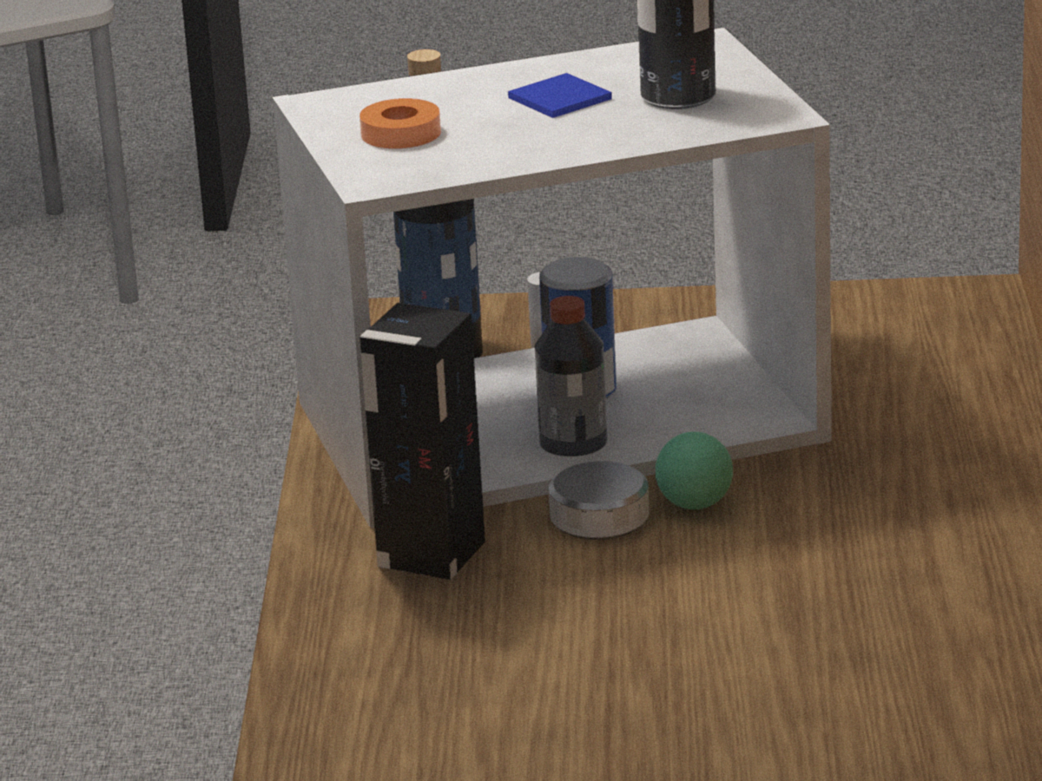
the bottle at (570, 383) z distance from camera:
9.3 feet
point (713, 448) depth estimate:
9.1 feet
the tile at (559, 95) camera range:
9.3 feet
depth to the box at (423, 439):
8.7 feet
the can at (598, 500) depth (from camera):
9.0 feet
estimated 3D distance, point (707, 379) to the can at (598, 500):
0.9 feet
